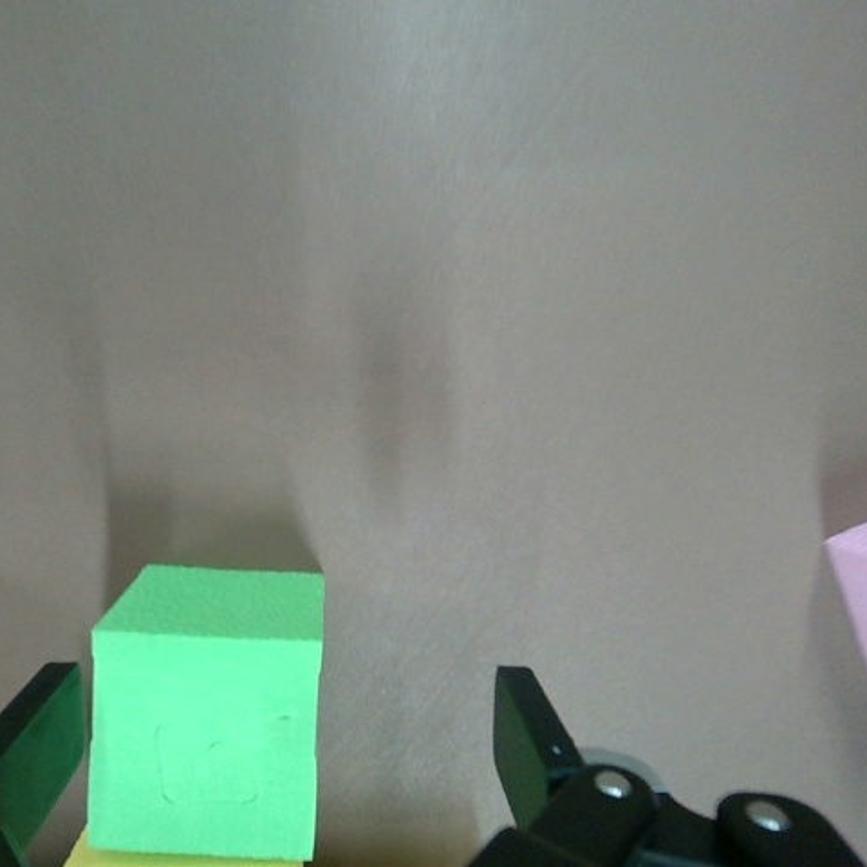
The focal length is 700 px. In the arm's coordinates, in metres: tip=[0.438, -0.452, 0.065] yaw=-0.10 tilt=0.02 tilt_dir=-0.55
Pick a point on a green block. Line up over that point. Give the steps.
Green block: at (210, 732)
Spot straight below the gripper: (289, 699)
Offset right in the picture ~ -0.019 m
Offset up in the picture ~ -0.008 m
Picture right, in the arm's axes = (cos(yaw), sin(yaw)) = (cos(-0.10), sin(-0.10)) = (0.995, -0.100)
Picture up, in the arm's axes = (-sin(yaw), cos(yaw)) = (0.100, 0.995)
Move = offset right * picture right + offset up * picture up = -0.019 * (0.995, -0.100) + (-0.008) * (0.100, 0.995) = (-0.020, -0.006) m
Target = tip + move = (0.438, -0.452) + (-0.020, -0.006) = (0.418, -0.458) m
Distance to move = sqrt((-0.020)**2 + (-0.006)**2) = 0.021 m
Lined up already (within 0.02 m)? 0.021 >= 0.02, so no
